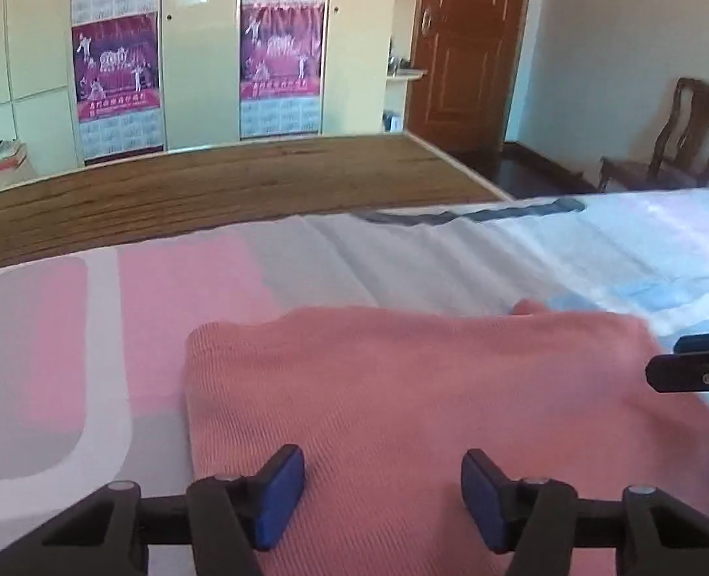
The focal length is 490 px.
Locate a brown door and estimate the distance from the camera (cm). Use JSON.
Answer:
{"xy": [473, 18], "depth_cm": 271.4}

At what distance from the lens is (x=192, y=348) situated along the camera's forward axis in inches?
8.31

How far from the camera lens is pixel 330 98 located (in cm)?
227.2

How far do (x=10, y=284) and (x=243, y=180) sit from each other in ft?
3.938

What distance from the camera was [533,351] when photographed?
0.683ft

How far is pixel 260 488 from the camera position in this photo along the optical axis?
10.6cm

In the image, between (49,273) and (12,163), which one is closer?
(49,273)

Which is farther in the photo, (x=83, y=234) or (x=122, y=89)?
(x=122, y=89)

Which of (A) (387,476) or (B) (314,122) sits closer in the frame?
(A) (387,476)

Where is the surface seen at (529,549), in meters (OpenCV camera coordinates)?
(0.029, 0.043, 0.068)

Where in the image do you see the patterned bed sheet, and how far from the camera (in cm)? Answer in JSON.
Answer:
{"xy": [5, 359], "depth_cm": 21.4}

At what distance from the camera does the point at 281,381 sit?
0.189 meters

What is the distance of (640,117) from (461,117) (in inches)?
47.61

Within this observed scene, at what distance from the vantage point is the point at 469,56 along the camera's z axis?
2.859 meters

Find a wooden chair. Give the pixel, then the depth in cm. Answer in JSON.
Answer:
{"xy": [679, 136], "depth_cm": 201.5}

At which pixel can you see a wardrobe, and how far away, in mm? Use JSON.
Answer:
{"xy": [188, 25], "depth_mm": 1818}

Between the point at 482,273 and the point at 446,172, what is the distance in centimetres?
131.9

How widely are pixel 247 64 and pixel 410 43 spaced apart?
43.32 inches

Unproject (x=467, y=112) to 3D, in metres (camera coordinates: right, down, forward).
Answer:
(0.744, -1.204, 3.093)

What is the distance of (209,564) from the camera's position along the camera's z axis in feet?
0.216

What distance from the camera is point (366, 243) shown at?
0.320m

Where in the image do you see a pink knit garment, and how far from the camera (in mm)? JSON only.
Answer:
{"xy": [418, 404], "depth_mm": 181}
